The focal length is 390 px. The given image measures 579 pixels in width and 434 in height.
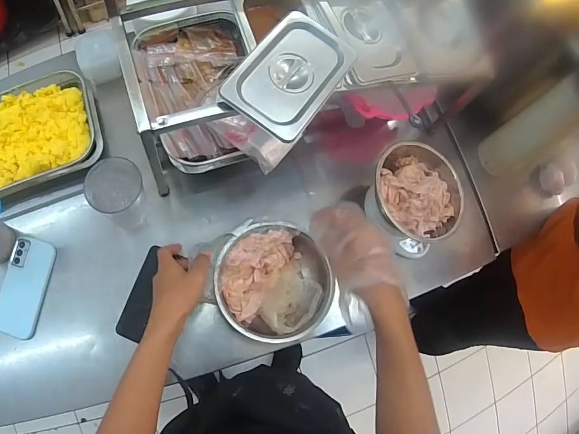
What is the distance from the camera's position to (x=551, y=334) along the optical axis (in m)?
0.718

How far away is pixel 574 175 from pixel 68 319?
1.199m

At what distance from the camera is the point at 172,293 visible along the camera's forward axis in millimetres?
460

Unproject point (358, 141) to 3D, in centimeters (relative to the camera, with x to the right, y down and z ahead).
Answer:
(14.9, -16.1, 81.1)

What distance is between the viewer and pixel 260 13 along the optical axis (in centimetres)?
50.3

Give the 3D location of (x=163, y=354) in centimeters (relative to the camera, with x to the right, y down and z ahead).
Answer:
(-14.4, 16.0, 41.4)

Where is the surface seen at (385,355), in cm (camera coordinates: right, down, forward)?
(11.3, 15.3, 41.4)

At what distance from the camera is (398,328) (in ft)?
1.351

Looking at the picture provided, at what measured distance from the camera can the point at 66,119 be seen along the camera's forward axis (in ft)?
1.926

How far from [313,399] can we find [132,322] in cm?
29.8

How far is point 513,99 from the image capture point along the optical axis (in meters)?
0.732

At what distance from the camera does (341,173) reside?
798 millimetres

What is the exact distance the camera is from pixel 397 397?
38.4 cm

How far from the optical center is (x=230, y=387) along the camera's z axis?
49.0 centimetres

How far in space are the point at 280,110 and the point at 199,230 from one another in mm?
322

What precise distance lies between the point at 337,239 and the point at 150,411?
295 mm
